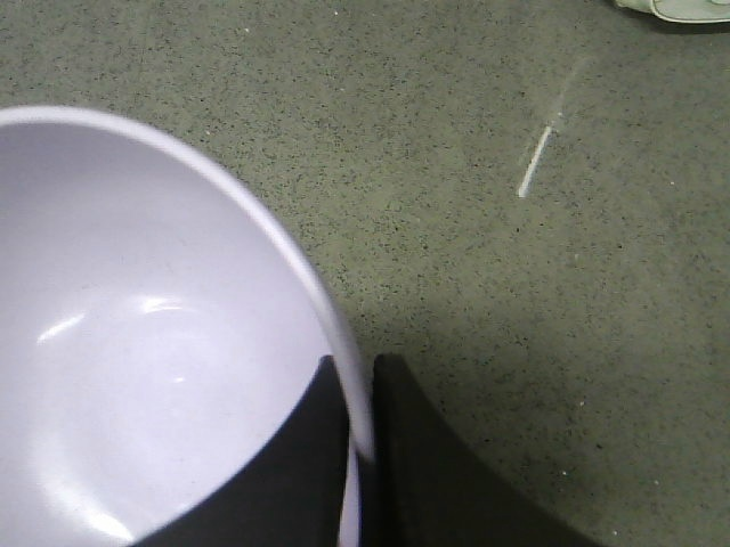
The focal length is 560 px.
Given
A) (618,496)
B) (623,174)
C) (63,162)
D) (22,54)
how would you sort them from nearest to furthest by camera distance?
(63,162) → (618,496) → (623,174) → (22,54)

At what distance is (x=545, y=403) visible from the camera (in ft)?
1.253

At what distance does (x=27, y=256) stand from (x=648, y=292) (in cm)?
40.0

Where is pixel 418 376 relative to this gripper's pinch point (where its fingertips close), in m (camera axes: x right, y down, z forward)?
(0.037, 0.053, 0.268)

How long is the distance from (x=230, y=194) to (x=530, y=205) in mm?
366

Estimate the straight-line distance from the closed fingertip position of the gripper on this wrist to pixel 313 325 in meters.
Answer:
0.029

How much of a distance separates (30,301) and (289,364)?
0.076 meters

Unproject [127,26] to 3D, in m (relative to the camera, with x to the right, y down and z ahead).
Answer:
(-0.217, -0.210, 0.523)

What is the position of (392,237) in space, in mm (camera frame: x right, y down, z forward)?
(22, -14, 432)

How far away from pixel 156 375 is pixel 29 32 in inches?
19.35

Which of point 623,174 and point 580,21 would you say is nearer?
point 623,174

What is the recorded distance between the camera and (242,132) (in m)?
0.469

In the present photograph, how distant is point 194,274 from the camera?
0.158 metres

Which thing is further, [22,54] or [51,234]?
[22,54]

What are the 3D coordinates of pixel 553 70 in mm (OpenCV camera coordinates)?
(170, -167, 513)

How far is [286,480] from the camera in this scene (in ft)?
0.236

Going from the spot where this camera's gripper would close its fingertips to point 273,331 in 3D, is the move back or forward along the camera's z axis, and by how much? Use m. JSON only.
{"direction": "forward", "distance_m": 0.032}

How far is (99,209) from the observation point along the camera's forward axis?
0.150 meters

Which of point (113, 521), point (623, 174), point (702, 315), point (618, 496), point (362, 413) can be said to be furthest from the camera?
point (623, 174)

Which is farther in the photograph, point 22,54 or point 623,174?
point 22,54

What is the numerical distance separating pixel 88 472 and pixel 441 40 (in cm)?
47.3

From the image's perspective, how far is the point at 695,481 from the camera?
14.27 inches

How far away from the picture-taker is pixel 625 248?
1.425 feet

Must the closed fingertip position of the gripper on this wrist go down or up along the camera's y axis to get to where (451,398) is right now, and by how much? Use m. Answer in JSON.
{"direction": "down", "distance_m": 0.067}

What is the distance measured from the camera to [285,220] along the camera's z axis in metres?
0.433

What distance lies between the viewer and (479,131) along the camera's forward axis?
1.576 ft

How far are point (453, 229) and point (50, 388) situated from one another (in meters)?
0.322
